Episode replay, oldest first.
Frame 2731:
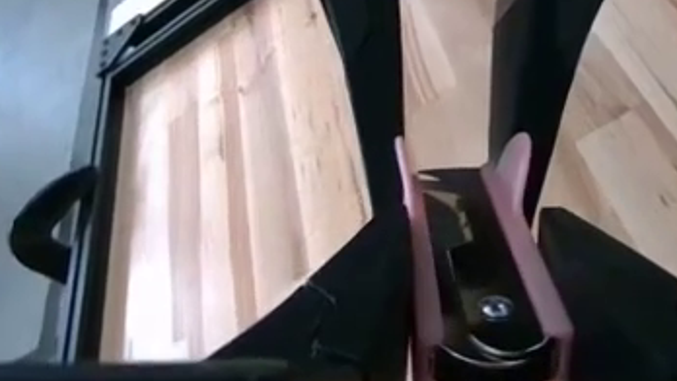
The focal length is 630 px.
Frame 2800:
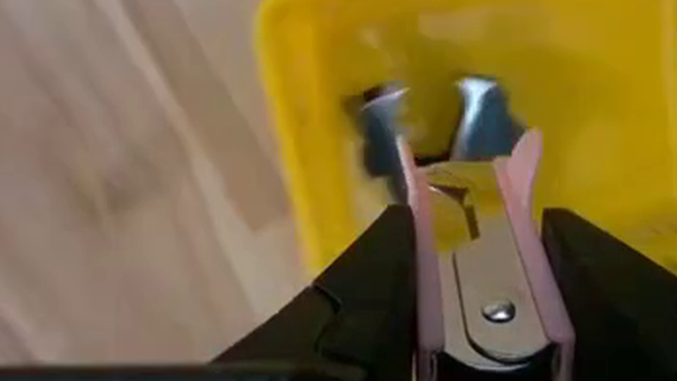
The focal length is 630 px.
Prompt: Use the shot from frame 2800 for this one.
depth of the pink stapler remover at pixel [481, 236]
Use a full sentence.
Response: The distance from the camera to the pink stapler remover at pixel [481, 236] is 9.5 centimetres.

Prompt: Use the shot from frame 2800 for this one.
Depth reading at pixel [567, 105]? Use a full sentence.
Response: The depth of pixel [567, 105] is 21.4 centimetres.

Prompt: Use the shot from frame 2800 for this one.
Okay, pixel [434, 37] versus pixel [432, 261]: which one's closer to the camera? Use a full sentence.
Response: The nearer to the camera, of pixel [434, 37] and pixel [432, 261], is pixel [432, 261].

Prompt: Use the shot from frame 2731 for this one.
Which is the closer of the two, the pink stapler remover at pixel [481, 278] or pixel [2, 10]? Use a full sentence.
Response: Looking at the pink stapler remover at pixel [481, 278] and pixel [2, 10], the camera sits closer to the pink stapler remover at pixel [481, 278].

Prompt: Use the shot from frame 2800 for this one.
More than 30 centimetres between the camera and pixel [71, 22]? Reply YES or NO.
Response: NO

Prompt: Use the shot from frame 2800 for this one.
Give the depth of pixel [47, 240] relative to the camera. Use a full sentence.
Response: Pixel [47, 240] has a depth from the camera of 21.0 centimetres.

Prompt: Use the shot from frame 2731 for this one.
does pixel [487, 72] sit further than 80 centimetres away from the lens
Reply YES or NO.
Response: NO

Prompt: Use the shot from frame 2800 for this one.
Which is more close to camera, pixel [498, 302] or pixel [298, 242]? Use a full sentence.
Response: The nearer to the camera, of pixel [498, 302] and pixel [298, 242], is pixel [498, 302].

